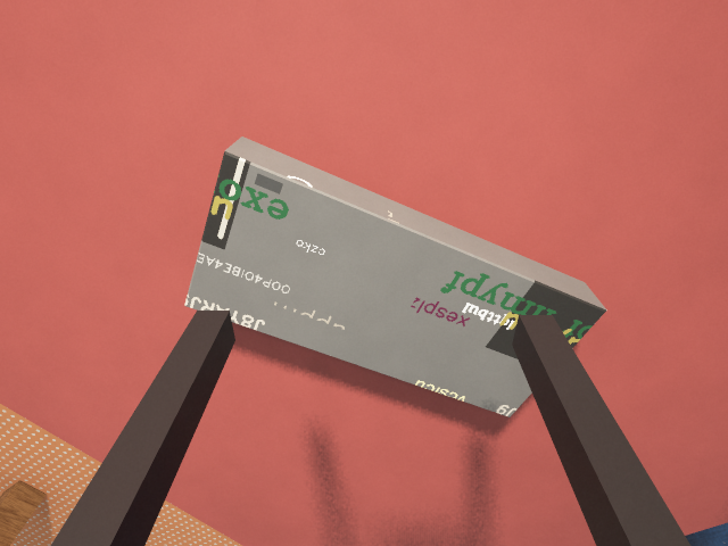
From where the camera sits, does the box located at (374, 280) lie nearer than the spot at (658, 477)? Yes
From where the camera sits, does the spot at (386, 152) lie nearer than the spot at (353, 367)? Yes
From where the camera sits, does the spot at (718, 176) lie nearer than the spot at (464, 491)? Yes
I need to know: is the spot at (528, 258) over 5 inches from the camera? Yes
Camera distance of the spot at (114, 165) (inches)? 7.4 inches
